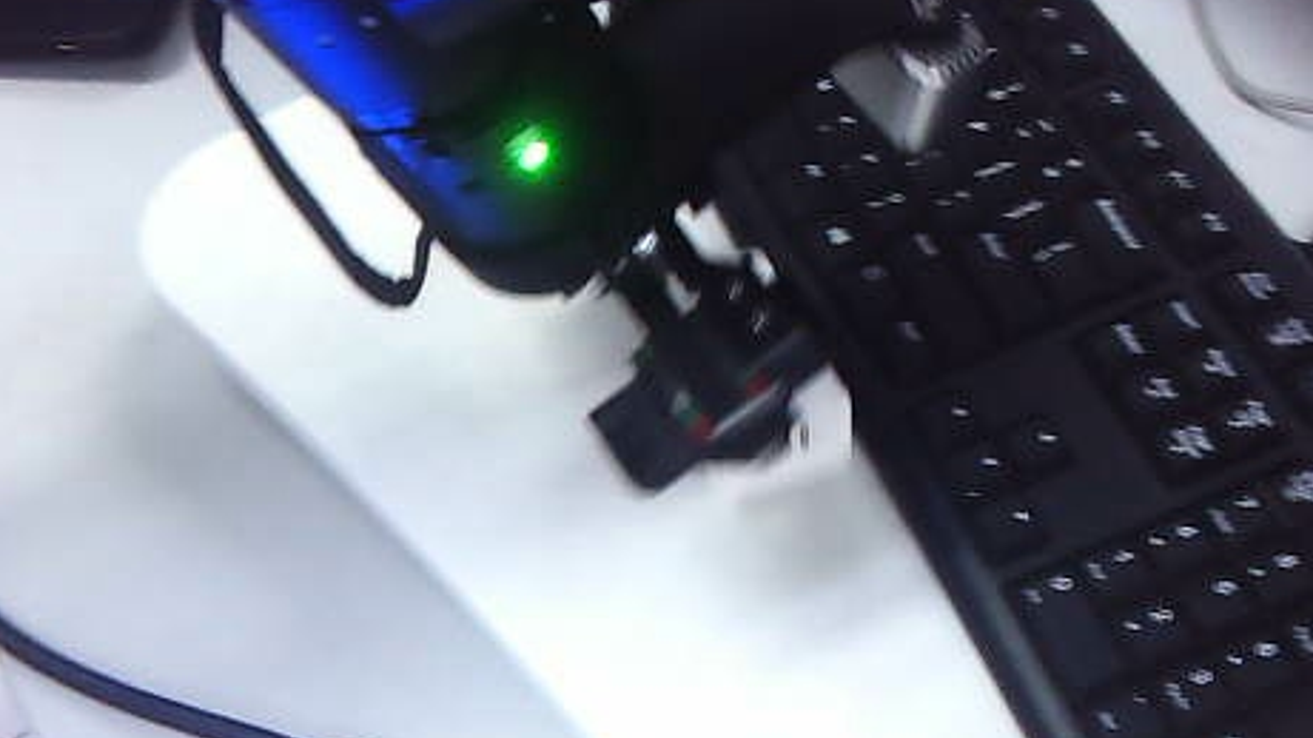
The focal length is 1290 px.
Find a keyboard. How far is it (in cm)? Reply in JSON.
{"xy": [1243, 588], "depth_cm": 35.6}
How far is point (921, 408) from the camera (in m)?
0.394
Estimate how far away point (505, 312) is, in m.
0.440
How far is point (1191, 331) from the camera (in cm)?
39.4
